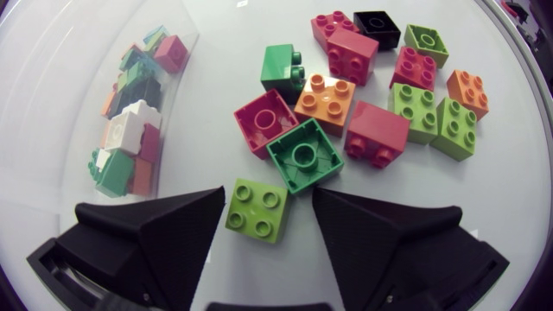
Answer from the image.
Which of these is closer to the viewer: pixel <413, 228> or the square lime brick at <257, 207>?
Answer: Pixel <413, 228>.
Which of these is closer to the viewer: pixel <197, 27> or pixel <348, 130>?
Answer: Pixel <348, 130>.
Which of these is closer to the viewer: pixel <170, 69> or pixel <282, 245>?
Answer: Pixel <282, 245>.
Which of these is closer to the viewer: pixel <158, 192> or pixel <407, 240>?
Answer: Pixel <407, 240>.
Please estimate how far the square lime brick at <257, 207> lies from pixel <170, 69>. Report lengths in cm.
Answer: 15.8 cm.
